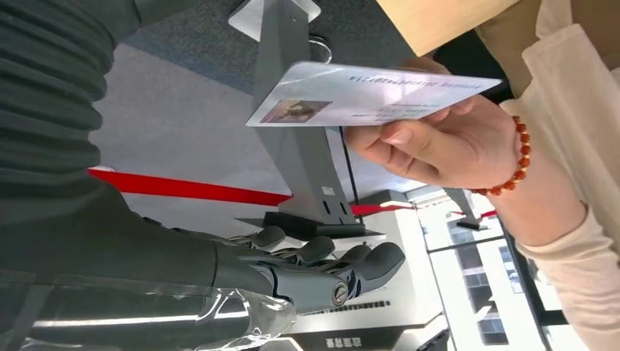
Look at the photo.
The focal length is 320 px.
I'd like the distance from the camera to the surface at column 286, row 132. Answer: 1201 millimetres.
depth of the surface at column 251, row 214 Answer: 1103 millimetres.
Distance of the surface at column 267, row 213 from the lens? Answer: 1120 millimetres.
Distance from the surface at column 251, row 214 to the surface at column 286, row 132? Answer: 337 millimetres.
